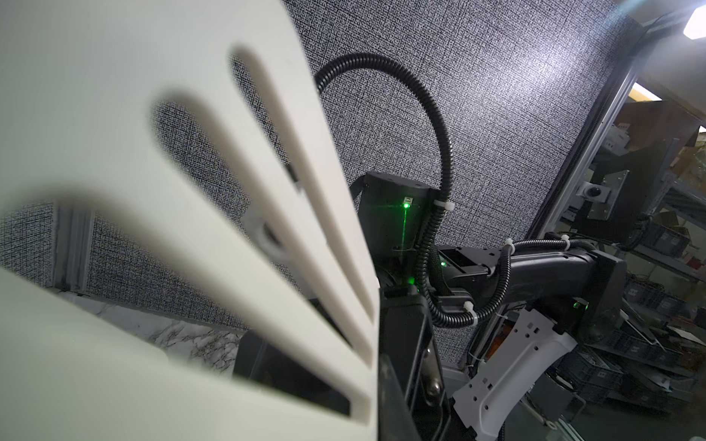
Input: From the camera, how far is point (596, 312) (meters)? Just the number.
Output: 0.314
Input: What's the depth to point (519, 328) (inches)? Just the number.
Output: 14.8
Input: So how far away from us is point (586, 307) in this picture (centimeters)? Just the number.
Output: 32.0
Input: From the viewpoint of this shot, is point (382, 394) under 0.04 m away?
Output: No
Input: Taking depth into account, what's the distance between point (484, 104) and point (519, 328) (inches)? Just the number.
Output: 17.2
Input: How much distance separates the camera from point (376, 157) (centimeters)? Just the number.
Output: 55.9
